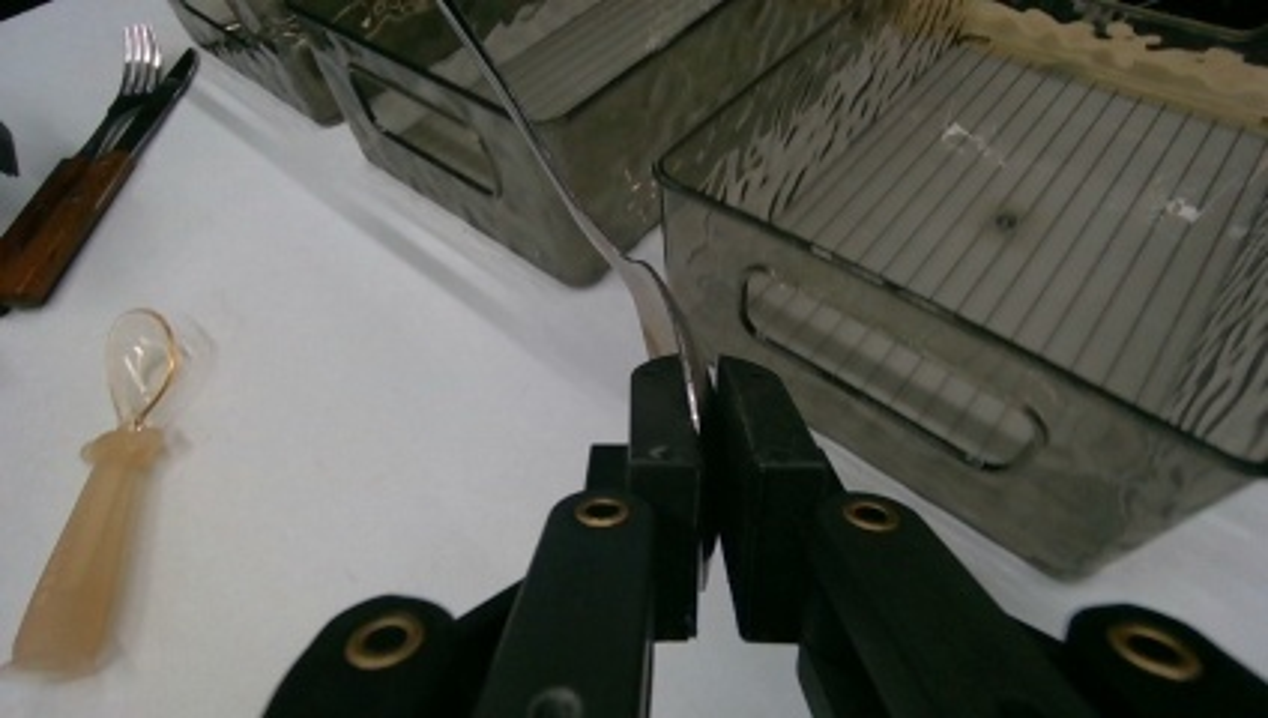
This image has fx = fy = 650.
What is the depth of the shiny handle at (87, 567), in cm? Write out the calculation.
True size ≈ 7.6 cm
Opposite edges: (49, 671), (140, 427)
Size in the image = √((140 - 49)² + (671 - 427)²) = 260 px
Depth = focal length × true size / size in the image = 650 × 7.6 / 260 = 19.0 cm
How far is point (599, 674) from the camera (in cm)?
5.0
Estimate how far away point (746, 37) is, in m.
0.251
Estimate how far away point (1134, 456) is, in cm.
13.5
